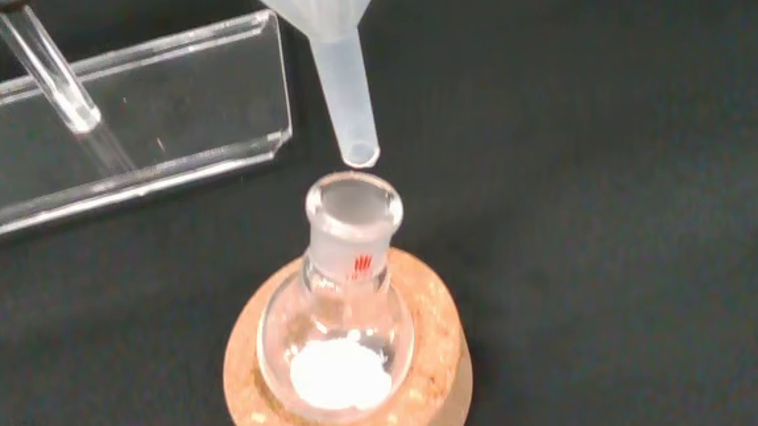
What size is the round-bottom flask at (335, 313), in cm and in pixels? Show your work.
Actual size ≈ 7.6 cm
Edge pixels: (335, 174), (335, 422)
Size in the image = 422 − 174 = 248 px
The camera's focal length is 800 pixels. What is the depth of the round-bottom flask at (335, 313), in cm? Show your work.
Depth = focal length × actual size ÷ size in the image = 800 × 7.6 ÷ 248 = 24.5 cm
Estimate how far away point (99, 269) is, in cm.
33.9
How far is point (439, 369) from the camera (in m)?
0.25
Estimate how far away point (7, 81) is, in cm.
43.7
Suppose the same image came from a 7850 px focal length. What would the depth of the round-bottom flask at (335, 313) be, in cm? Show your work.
Depth = focal length × actual size ÷ size in the image = 7850 × 7.6 ÷ 248 = 240.6 cm
